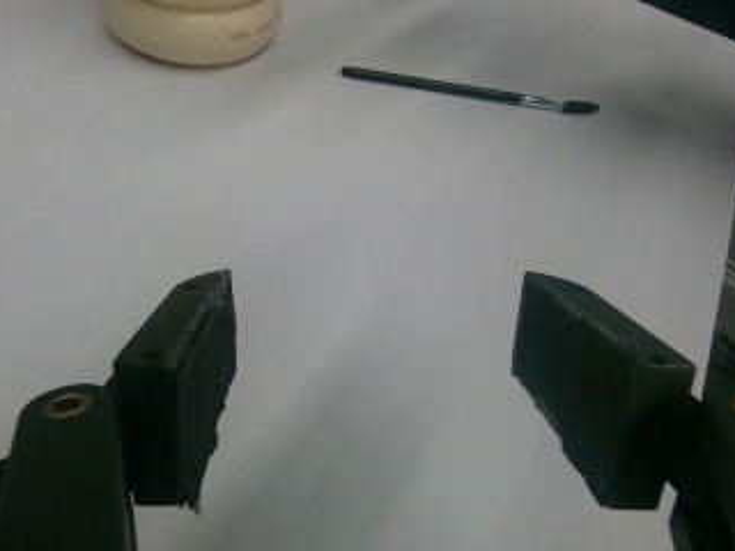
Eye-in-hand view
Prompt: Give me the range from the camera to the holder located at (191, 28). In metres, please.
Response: 0.249 metres from the camera.

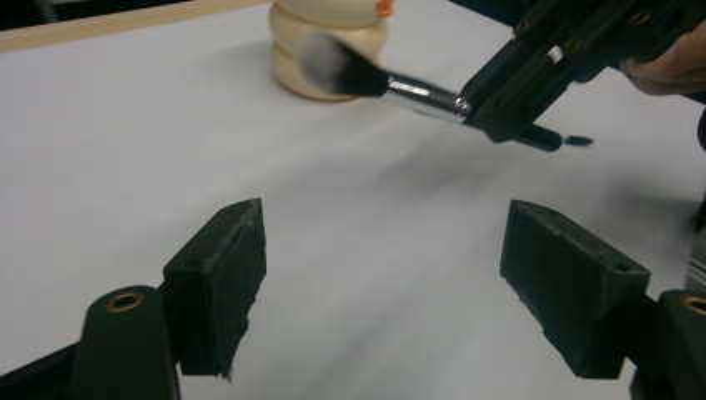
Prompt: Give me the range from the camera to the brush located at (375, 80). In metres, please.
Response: 0.155 metres from the camera.

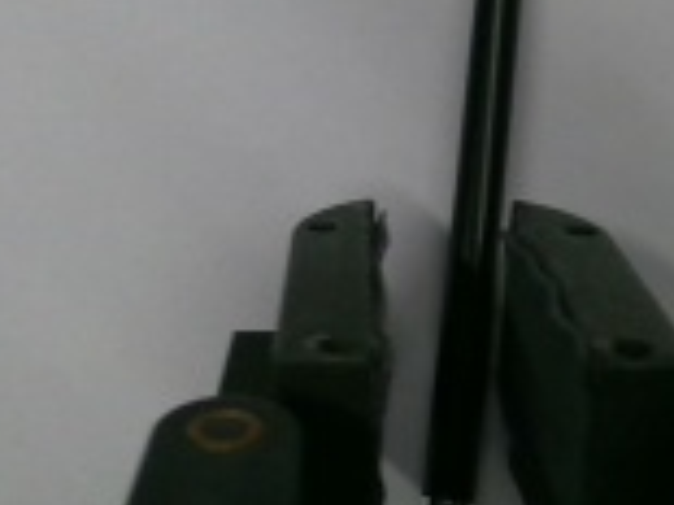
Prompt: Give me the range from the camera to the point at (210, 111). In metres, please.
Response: 0.114 metres from the camera.

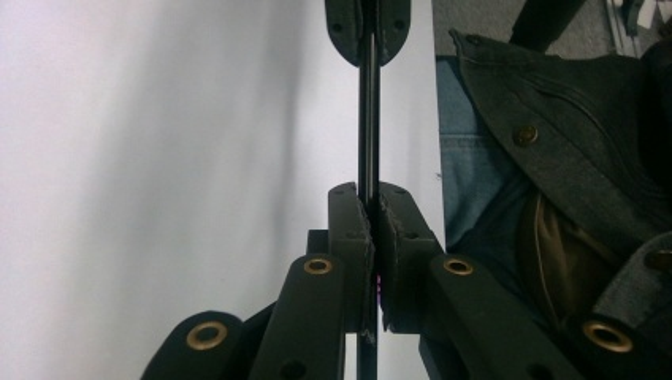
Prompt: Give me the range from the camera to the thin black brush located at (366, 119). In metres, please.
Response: 0.090 metres from the camera.

